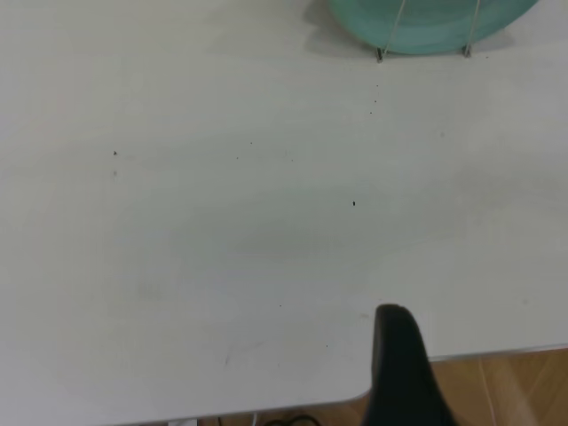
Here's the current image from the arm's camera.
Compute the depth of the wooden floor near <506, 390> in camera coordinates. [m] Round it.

0.42 meters.

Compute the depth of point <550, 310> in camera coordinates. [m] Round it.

0.43 meters.

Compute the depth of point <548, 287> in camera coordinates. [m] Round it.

0.43 meters.

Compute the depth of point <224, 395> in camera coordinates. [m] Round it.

0.40 meters.

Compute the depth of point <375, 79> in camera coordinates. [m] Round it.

0.52 meters.

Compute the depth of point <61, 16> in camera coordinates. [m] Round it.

0.55 meters.

